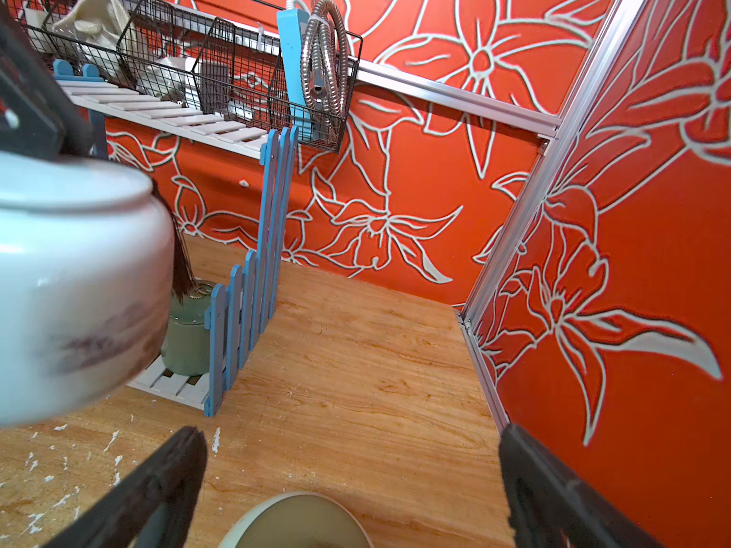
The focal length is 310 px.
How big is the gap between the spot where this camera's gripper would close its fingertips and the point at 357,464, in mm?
315

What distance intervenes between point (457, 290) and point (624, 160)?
383 mm

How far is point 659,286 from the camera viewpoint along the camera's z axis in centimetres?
36.4

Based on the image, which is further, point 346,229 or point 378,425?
point 346,229

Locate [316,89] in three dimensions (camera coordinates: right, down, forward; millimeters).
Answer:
(-64, -223, 389)

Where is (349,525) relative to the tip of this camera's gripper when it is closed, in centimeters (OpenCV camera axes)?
(-0.7, 11.4, 11.9)

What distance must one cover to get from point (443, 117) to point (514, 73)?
0.431ft

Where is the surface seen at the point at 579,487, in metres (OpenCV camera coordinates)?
(0.047, 0.044, 0.071)

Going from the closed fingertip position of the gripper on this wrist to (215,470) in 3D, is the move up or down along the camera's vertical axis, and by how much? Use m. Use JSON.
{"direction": "down", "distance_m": 0.142}

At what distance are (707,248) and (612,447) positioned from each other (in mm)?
225

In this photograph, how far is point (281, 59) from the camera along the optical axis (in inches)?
18.88

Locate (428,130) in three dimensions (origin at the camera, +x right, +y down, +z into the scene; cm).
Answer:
(12.1, -25.9, 59.5)

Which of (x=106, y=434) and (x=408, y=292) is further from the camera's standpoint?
(x=408, y=292)

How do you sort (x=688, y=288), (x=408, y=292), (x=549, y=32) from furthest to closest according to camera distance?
(x=408, y=292) → (x=549, y=32) → (x=688, y=288)

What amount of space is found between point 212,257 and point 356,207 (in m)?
0.323

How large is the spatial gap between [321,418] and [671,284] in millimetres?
428

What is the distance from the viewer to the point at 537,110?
573 millimetres

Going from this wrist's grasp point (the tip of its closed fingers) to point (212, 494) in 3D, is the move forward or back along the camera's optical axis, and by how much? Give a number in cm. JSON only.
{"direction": "forward", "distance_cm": 20.3}

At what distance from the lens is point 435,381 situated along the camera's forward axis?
520 mm

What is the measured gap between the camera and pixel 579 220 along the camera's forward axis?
1.654 ft

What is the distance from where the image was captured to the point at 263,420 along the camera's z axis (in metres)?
0.377

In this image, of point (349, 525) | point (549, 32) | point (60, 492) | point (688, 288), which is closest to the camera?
point (349, 525)

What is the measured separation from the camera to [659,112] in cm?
41.0

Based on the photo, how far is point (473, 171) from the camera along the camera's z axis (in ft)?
2.053

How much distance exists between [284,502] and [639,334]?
41.5cm

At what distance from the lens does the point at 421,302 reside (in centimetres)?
71.7
